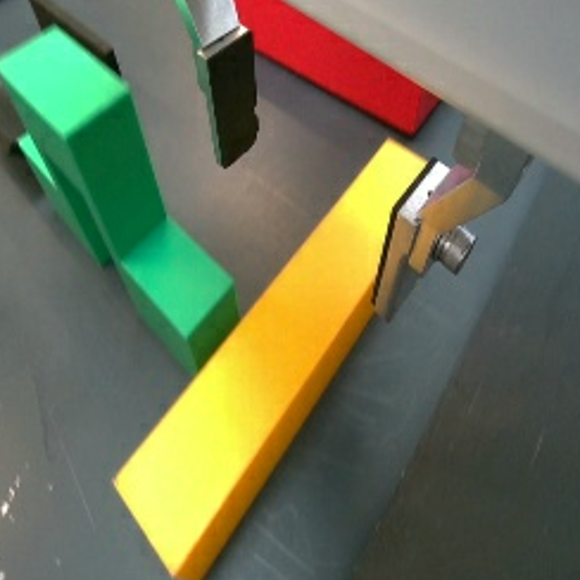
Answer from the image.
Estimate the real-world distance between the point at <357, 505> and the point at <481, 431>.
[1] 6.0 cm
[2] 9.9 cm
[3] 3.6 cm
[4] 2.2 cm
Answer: [1]
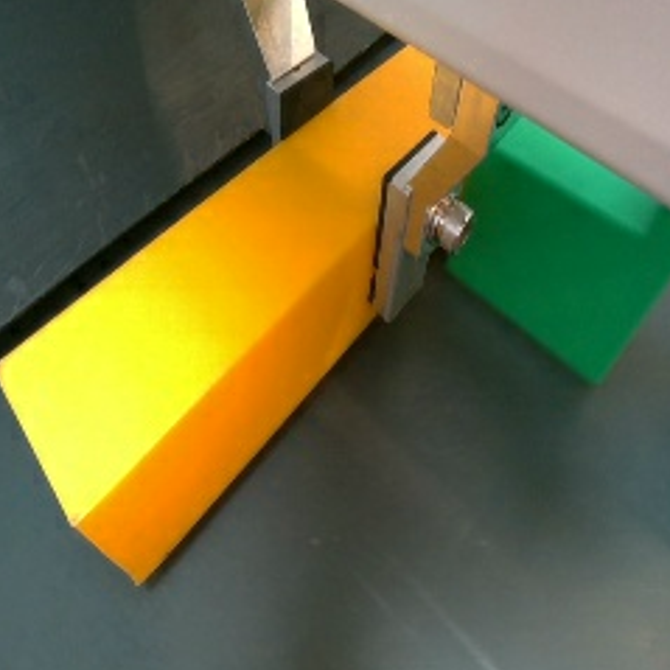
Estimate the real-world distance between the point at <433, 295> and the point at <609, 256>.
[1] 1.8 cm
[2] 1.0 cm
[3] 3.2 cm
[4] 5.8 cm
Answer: [4]
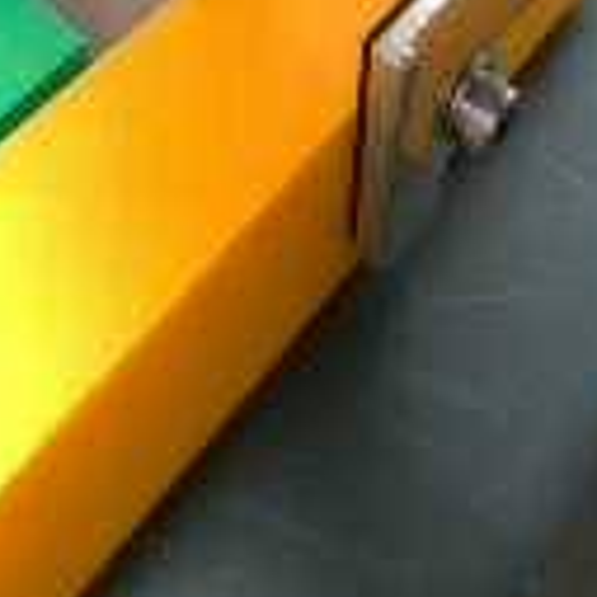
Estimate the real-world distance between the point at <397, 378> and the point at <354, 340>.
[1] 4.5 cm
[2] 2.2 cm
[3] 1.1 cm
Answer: [3]
